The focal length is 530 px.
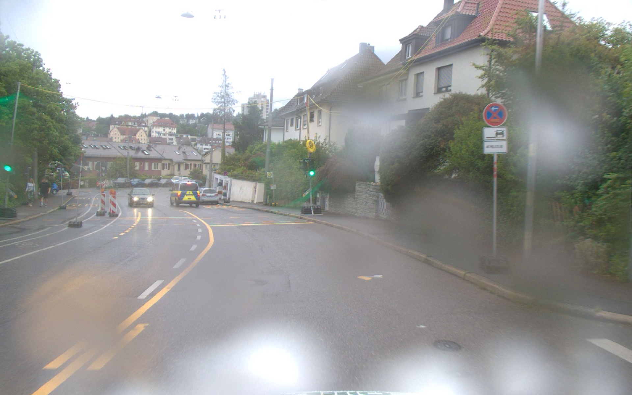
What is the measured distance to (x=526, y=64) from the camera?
46.3 ft

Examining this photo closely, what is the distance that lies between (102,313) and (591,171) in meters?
8.99

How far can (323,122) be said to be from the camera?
49.2 metres

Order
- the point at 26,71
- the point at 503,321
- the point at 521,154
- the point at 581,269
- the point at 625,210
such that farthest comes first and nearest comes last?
the point at 26,71
the point at 521,154
the point at 581,269
the point at 625,210
the point at 503,321

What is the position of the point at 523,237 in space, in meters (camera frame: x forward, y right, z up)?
(12.50, 4.75, -0.96)

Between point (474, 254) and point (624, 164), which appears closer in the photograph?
point (624, 164)

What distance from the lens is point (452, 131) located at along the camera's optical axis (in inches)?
720

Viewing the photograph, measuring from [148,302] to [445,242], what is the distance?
9310 mm

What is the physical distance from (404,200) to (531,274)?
13.2 meters

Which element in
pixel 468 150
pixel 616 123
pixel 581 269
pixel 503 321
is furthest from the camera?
pixel 468 150

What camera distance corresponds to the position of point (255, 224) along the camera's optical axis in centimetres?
2361

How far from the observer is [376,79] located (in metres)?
36.5

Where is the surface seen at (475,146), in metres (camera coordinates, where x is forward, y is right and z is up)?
(15.30, 4.45, 1.31)

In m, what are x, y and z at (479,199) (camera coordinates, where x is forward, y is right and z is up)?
(15.91, 4.75, -0.15)

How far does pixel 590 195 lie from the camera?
1125 centimetres

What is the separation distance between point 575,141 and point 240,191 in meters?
43.3

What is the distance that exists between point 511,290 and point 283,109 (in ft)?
229

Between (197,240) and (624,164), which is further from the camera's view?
(197,240)

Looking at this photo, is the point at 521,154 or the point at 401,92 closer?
the point at 521,154

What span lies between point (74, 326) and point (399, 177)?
593 inches

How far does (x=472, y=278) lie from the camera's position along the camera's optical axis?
9.08 m

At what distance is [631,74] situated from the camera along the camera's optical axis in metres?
10.2

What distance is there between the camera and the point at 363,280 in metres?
9.12
